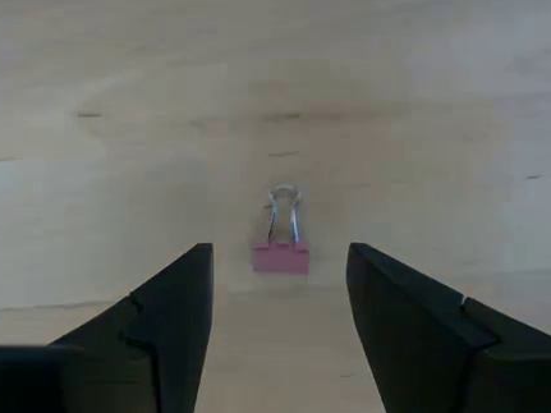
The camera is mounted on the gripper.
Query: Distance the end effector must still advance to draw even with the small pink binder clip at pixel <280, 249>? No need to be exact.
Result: 1 cm
